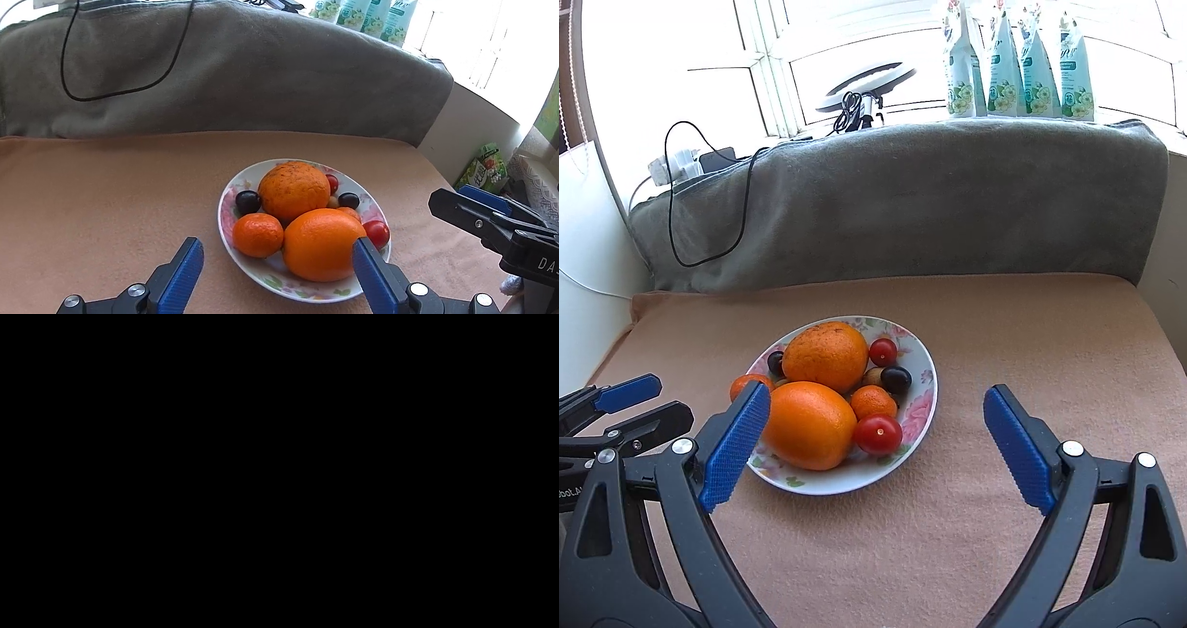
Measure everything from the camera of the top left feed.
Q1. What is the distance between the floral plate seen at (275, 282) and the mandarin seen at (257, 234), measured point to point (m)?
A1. 0.043 meters

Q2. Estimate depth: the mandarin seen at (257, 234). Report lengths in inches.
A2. 7.2 inches

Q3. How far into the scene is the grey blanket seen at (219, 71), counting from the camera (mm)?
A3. 269 millimeters

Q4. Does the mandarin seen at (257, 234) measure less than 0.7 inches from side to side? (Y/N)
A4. N

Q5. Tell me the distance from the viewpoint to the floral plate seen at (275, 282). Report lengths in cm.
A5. 18.3 centimeters

